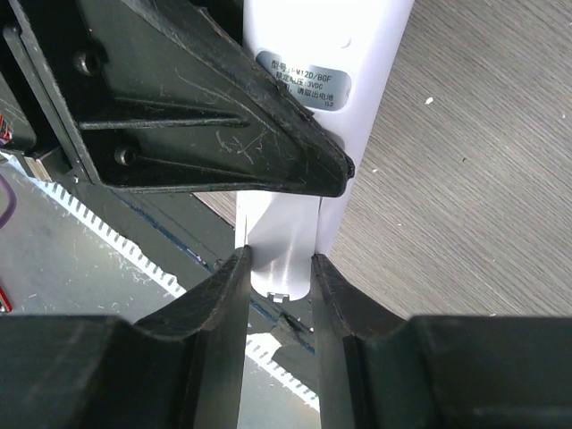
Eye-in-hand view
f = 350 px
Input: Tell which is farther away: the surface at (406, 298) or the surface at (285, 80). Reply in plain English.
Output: When the surface at (406, 298) and the surface at (285, 80) are compared by camera distance, the farther is the surface at (406, 298).
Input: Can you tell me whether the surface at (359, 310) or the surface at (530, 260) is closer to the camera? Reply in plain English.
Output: Of the two, the surface at (359, 310) and the surface at (530, 260), the one nearest the camera is the surface at (359, 310).
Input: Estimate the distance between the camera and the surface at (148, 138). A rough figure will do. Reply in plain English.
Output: Measured from the camera, the surface at (148, 138) is 113 mm away.
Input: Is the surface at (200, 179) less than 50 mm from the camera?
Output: Nope
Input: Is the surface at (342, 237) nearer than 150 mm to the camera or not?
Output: Nope
